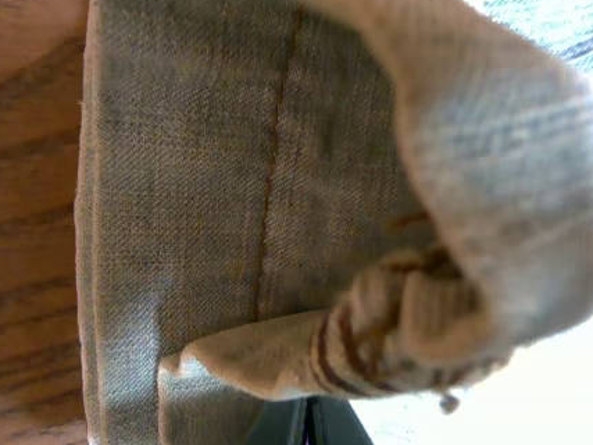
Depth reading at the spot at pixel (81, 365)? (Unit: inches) 3.4
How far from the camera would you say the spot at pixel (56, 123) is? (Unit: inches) 3.0
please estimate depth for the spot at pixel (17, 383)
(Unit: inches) 3.3
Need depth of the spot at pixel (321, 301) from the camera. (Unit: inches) 3.3
